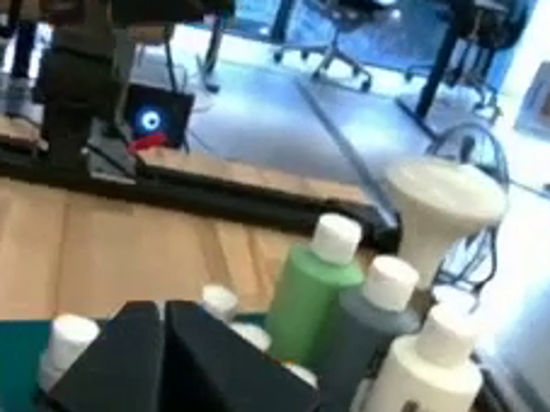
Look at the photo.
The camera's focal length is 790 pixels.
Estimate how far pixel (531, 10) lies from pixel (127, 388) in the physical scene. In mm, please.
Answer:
roughly 4779 mm
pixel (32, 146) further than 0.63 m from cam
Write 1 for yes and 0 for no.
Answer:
1
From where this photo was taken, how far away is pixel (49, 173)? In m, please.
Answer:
That's 0.814 m.
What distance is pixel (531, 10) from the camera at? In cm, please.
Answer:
The depth is 454.5 cm.
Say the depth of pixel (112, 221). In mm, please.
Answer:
It's 792 mm away.
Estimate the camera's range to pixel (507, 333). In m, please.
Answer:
Somewhere near 2.640 m.
